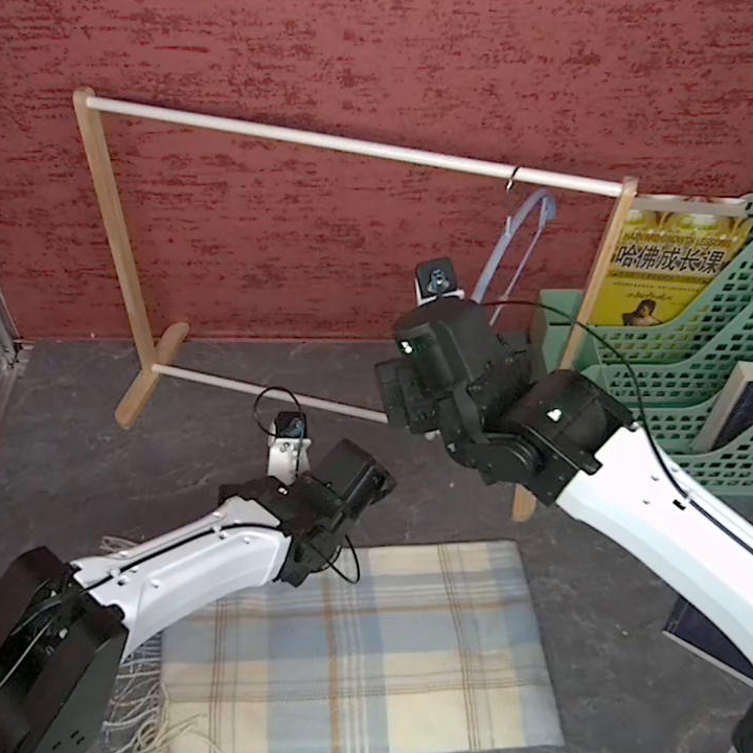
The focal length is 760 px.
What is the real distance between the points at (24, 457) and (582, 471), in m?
0.86
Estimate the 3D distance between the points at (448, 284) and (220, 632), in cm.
51.1
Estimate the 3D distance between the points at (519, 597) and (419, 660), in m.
0.15
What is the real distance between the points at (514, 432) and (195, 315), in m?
0.82
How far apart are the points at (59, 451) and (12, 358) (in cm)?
25.4
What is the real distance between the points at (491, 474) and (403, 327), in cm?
12.3
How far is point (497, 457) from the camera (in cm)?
51.3
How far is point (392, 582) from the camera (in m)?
0.95
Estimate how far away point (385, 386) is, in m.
0.69
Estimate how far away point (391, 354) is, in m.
1.22
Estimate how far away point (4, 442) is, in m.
1.12
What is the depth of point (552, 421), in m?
0.50
